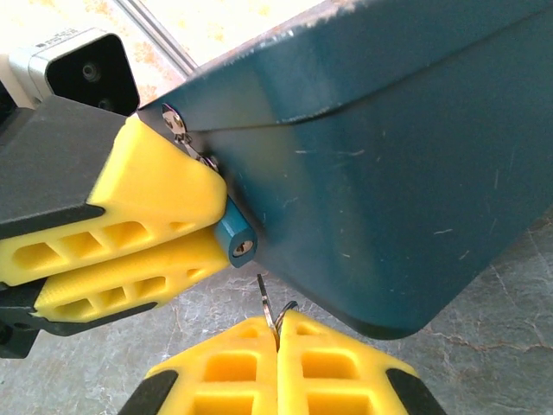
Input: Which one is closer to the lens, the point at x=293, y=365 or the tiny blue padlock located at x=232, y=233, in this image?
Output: The point at x=293, y=365.
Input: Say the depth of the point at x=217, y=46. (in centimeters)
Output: 72.0 cm.
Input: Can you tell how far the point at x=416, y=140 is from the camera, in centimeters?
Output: 6.5 cm.
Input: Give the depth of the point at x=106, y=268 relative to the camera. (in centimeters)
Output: 10.8 cm.
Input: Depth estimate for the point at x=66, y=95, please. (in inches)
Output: 5.7 in.
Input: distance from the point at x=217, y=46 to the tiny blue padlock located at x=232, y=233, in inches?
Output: 28.3 in.
